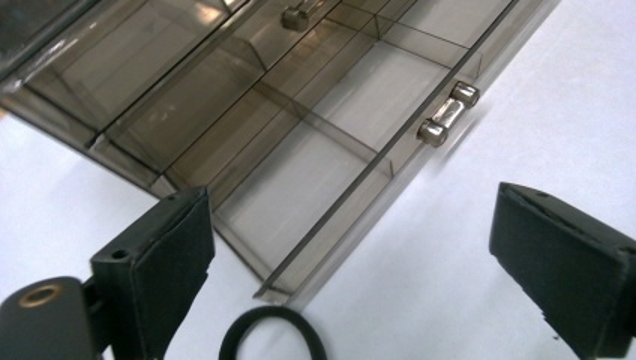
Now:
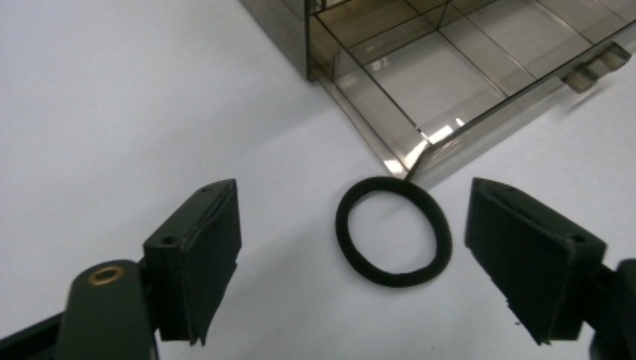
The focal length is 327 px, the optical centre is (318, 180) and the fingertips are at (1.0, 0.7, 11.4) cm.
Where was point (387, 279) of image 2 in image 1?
out of view
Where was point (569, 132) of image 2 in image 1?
[446, 188]
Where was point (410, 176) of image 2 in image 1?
[288, 300]
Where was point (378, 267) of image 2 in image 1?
out of view
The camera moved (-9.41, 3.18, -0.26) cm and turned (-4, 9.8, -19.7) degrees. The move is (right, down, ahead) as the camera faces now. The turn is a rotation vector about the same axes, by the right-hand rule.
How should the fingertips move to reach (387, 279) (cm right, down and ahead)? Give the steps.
In image 1: out of view, so can't triangulate
Estimated depth ≈ 12.6 cm
Right of the camera = (x − centre x) × depth / focal length = (387 − 318) × 12.6 / 327 = 2.7 cm
Down from the camera = (y − centre y) × depth / focal length = (279 − 180) × 12.6 / 327 = 3.8 cm
Offset = (right, down, depth) − fingertips = (2.7, 3.8, 12.6) − (1.0, 0.7, 11.4) = (1.7, 3.1, 1.2) cm
Between the fingers? no
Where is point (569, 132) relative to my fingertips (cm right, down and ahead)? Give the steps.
In image 1: (446, 188)
Lens distortion: small
With the camera's turn undone = (446, 188) rotated by (4, -9.8, 19.7) degrees = (380, 197)
Parallax in x = 380 − 569 = -189 px
Pixels from centre = 380 − 318 = 62 px
Depth = (focal length × move right − pixels from centre × move ahead) / parallax = (327 × (-9.41) − 62 × (-0.26)) / (-189) = (-3077.07 − (-16.12)) / (-189) = -3060.95 / (-189) = 16.2 cm
Right of the camera ≈ 12.6 cm
Down from the camera ≈ -2.4 cm
Offset = (right, down, depth) − fingertips = (12.6, -2.4, 16.2) − (1.0, 0.7, 11.4) = (11.6, -3.1, 4.8) cm
Between the fingers? no
